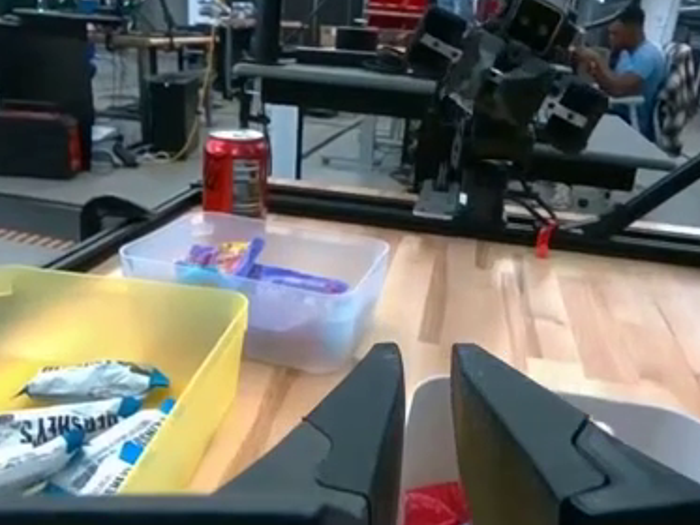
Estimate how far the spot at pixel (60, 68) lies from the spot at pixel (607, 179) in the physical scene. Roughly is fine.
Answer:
401 cm
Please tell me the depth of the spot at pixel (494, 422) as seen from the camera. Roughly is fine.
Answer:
8 cm
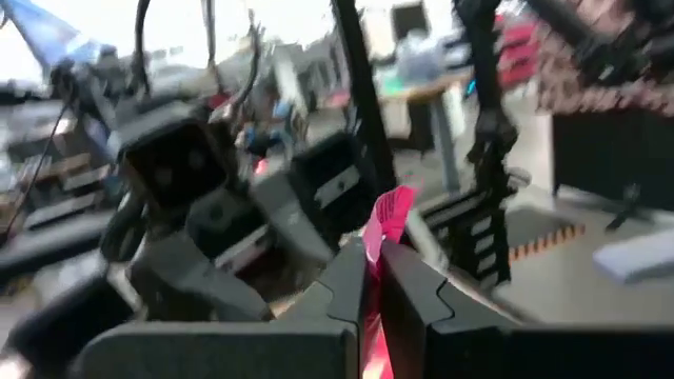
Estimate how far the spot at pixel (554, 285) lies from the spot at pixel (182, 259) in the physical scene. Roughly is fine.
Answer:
186 cm
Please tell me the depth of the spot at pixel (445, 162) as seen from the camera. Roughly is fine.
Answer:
262 cm
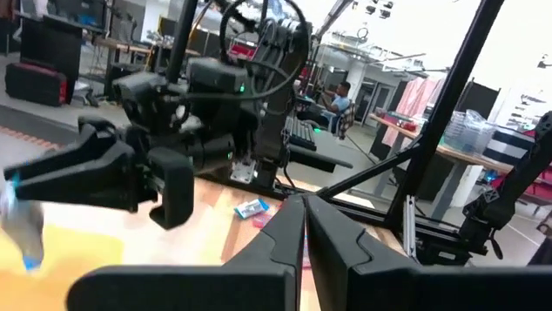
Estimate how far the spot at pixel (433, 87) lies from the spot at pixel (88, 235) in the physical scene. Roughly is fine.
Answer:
424 cm
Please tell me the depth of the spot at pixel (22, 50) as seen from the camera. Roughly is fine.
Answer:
335 cm
